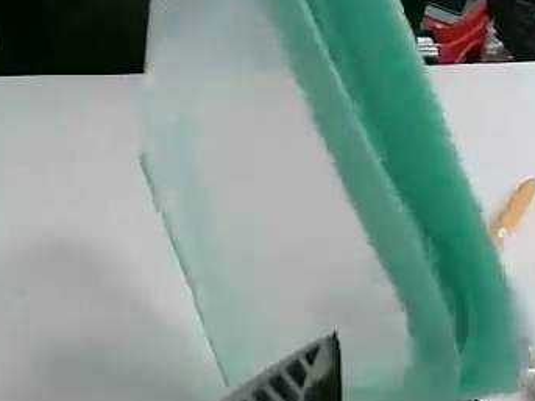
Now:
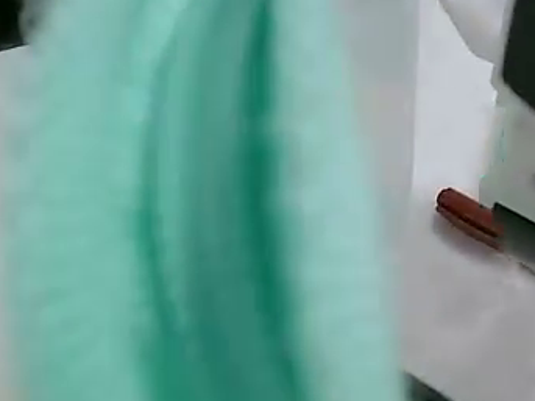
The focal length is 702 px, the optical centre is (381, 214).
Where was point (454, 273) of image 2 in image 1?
hidden
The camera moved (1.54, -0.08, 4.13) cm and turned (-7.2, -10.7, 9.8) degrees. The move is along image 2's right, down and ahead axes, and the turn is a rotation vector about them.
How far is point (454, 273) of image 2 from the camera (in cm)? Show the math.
Same point in image 1: hidden, so can't triangulate
Estimated depth: about 29.9 cm
